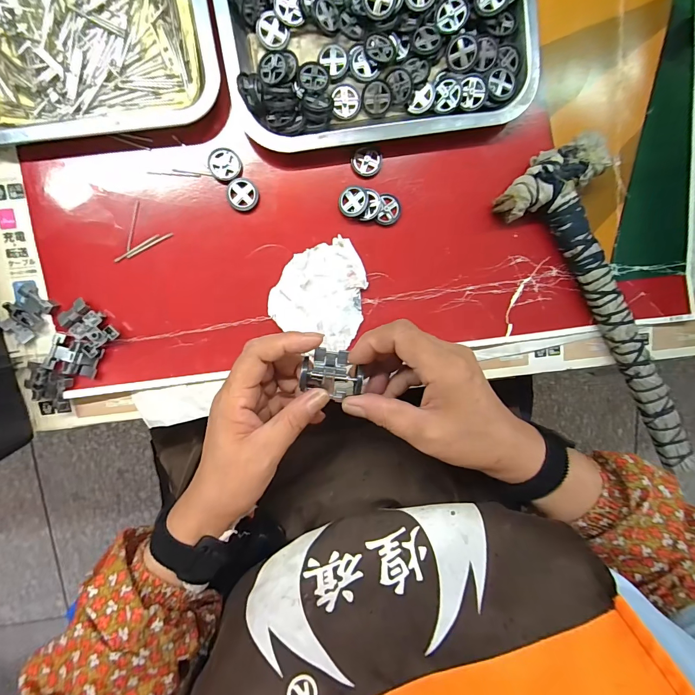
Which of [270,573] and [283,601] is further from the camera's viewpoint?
[270,573]

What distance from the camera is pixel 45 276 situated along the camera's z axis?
0.325 metres

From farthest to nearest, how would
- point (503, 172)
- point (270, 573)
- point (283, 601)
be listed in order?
point (503, 172)
point (270, 573)
point (283, 601)

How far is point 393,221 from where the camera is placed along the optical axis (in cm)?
34.0

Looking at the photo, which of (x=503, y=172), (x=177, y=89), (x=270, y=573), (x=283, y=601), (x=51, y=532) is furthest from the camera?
(x=51, y=532)

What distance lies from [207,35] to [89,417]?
0.347 meters

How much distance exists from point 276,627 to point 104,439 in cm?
107.2

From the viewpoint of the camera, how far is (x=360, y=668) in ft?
0.639

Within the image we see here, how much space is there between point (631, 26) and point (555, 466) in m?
0.413

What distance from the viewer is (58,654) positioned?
261 millimetres

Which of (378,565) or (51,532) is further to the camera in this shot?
(51,532)

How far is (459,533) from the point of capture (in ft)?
0.798

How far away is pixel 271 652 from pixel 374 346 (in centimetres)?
18.9

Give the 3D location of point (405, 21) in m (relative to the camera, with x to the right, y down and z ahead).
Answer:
(0.049, -0.277, 0.311)

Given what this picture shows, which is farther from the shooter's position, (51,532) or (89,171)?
(51,532)

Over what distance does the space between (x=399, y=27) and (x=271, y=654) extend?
0.459 metres

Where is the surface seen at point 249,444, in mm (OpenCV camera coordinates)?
(-69, 69, 261)

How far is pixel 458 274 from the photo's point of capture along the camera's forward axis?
1.174 feet

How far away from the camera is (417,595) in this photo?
224mm

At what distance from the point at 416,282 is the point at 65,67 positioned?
0.342m

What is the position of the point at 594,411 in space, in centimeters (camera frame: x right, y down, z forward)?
(74.5, 19.2, 110.6)

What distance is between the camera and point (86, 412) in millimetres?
346

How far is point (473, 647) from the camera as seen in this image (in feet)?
0.642
